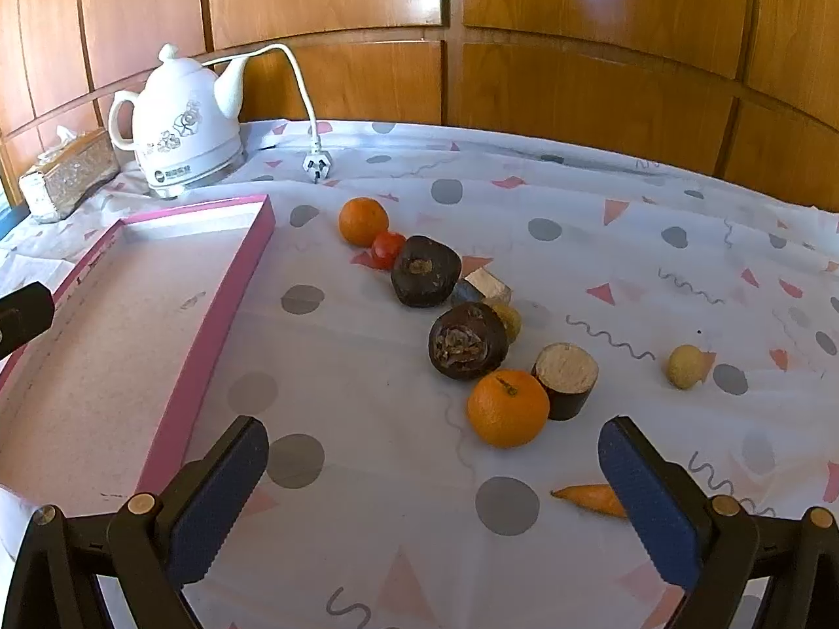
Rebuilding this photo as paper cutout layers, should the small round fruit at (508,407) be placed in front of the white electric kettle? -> yes
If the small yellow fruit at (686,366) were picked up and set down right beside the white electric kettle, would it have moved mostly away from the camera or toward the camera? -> away from the camera
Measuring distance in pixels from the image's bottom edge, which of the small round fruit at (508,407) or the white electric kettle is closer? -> the small round fruit
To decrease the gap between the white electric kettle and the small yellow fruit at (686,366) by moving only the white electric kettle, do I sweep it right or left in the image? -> right
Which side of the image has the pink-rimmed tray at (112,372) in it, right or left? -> left
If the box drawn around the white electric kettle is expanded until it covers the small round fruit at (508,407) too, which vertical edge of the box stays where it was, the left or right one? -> left
